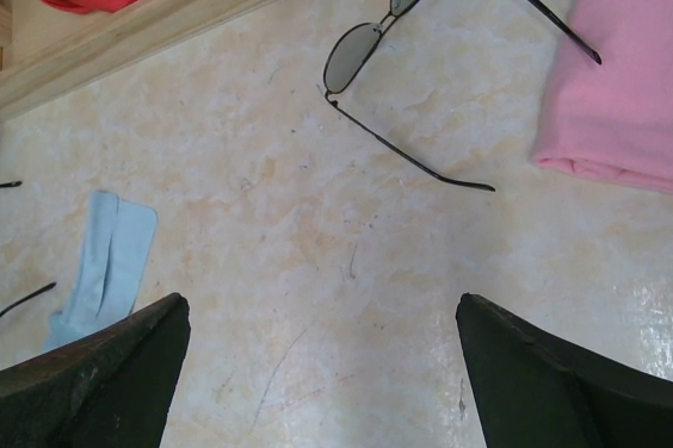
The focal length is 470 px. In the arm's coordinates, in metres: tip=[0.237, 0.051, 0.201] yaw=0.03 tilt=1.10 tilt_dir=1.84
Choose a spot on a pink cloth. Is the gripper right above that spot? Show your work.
Pink cloth: at (633, 120)
Where the gripper would land: (445, 311)
Gap right in the image ≈ 0.118 m
Gap up in the image ≈ 0.109 m
Image right, in the arm's axes = (cos(yaw), sin(yaw)) = (cos(0.03), sin(0.03)) = (1.000, 0.030)
Image up, in the arm's axes = (-sin(yaw), cos(yaw)) = (-0.030, 1.000)
Move = gap right × image right + gap up × image up = 0.118 × (1.000, 0.030) + 0.109 × (-0.030, 1.000) = (0.115, 0.113) m
Target = tip + move = (0.237, 0.051) + (0.115, 0.113) = (0.352, 0.164) m
Distance to move = √(0.115² + 0.113²) = 0.161 m
Lined up (within 0.02 m)? 0.161 ≥ 0.02, so no
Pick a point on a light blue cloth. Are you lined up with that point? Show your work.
Light blue cloth: at (121, 228)
Where the gripper would land: (445, 311)
Gap right in the image ≈ -0.315 m
Gap up in the image ≈ 0.082 m
Image right, in the arm's axes = (cos(yaw), sin(yaw)) = (cos(0.03), sin(0.03)) = (1.000, 0.030)
Image up, in the arm's axes = (-sin(yaw), cos(yaw)) = (-0.030, 1.000)
Move = gap right × image right + gap up × image up = -0.315 × (1.000, 0.030) + 0.082 × (-0.030, 1.000) = (-0.317, 0.073) m
Target = tip + move = (0.237, 0.051) + (-0.317, 0.073) = (-0.080, 0.124) m
Distance to move = √((-0.317)² + 0.073²) = 0.325 m
Lined up (within 0.02 m)? 0.325 ≥ 0.02, so no
